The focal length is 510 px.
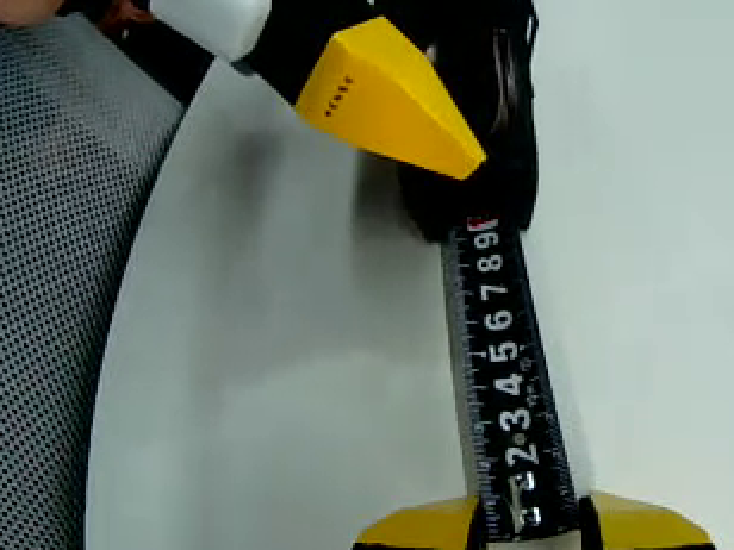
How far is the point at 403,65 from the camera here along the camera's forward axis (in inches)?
4.54

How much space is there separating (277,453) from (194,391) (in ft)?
0.142

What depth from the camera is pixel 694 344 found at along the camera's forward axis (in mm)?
126

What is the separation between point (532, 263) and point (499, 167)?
3.6 centimetres

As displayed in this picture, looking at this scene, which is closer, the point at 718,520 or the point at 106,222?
the point at 718,520

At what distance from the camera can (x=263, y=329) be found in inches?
7.04

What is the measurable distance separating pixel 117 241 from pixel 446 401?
0.202 metres

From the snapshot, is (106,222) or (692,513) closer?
(692,513)

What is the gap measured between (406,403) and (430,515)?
56mm

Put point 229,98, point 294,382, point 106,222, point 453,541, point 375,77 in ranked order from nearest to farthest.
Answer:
point 453,541 < point 375,77 < point 294,382 < point 106,222 < point 229,98

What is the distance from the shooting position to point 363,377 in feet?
0.515

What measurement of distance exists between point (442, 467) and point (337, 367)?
0.155 feet

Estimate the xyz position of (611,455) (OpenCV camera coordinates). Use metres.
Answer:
(0.064, 0.051, 0.119)

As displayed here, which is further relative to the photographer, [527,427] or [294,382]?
[294,382]

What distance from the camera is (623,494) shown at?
113mm

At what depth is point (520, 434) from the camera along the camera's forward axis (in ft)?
0.380

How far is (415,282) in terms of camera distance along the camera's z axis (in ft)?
0.555

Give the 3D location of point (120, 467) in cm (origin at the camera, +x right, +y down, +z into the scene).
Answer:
(-10.0, 7.1, 16.9)

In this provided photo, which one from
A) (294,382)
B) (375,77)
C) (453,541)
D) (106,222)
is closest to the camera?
(453,541)

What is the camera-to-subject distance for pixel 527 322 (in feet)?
0.426

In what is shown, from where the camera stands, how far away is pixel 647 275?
14.3cm

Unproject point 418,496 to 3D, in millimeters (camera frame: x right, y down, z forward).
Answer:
(11, 62, 132)
